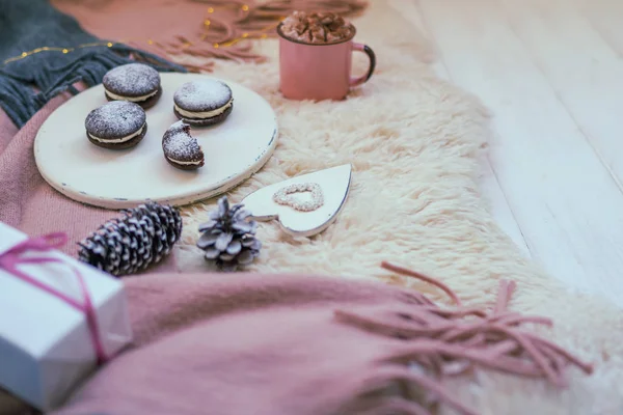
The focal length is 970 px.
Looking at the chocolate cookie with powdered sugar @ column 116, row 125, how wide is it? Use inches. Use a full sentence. A gripper closing on the chocolate cookie with powdered sugar @ column 116, row 125 needs an opening of about 2.4 in.
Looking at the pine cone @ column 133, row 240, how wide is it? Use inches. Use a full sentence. A gripper closing on the pine cone @ column 133, row 240 needs an opening of about 2.1 in.
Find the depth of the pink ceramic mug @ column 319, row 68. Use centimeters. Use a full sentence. The distance between the lens and the pink ceramic mug @ column 319, row 68 is 112.3 cm.
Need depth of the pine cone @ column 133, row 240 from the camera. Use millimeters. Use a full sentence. The pine cone @ column 133, row 240 appears at a camera distance of 855 mm.
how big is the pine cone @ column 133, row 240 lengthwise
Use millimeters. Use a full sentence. Along its longest axis, the pine cone @ column 133, row 240 measures 95 mm.
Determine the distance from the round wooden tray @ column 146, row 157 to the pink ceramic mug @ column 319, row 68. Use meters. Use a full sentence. The pink ceramic mug @ column 319, row 68 lies at a distance from the round wooden tray @ column 146, row 157 of about 0.245 m.
